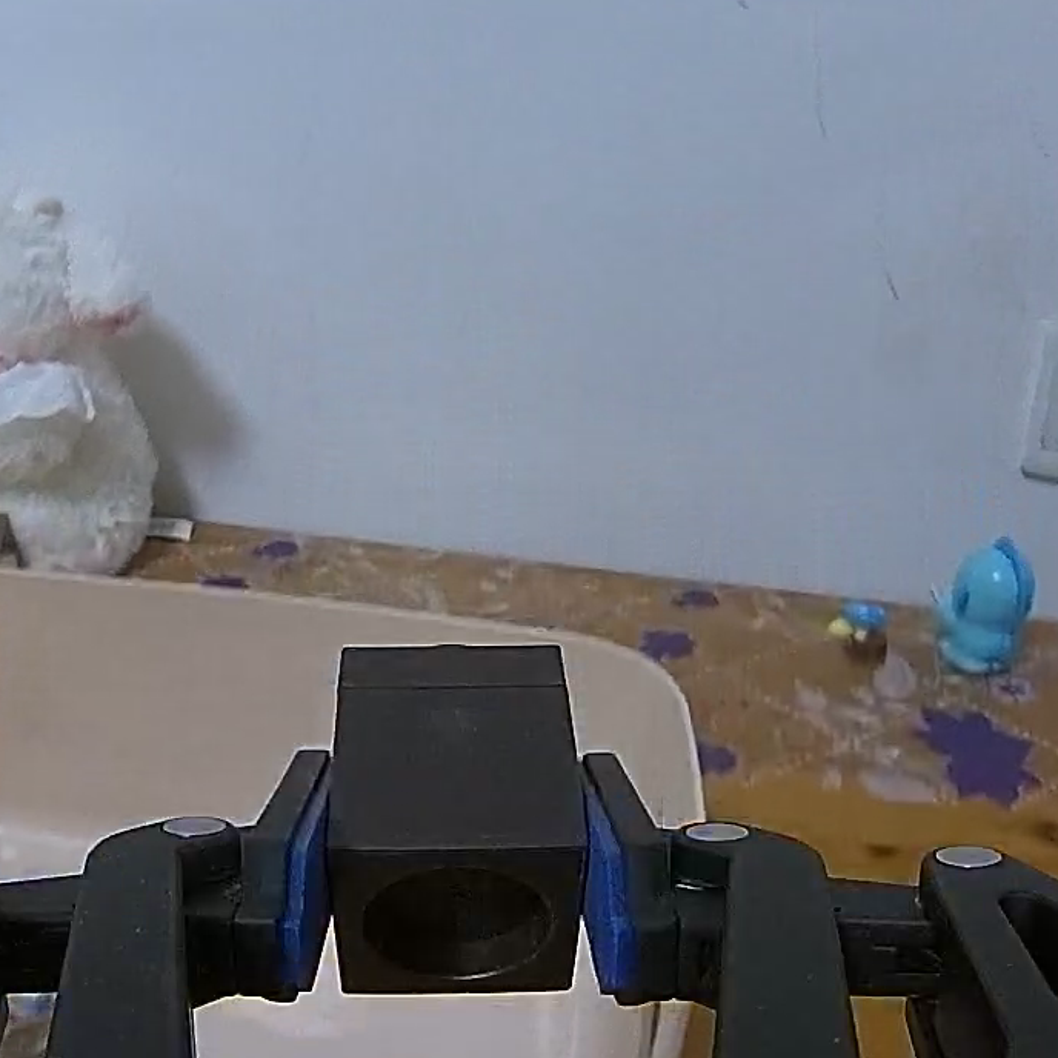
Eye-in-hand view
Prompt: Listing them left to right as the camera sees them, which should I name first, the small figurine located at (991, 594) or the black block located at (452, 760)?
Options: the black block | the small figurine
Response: the black block

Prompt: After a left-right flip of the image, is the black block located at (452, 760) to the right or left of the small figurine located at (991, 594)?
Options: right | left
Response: right

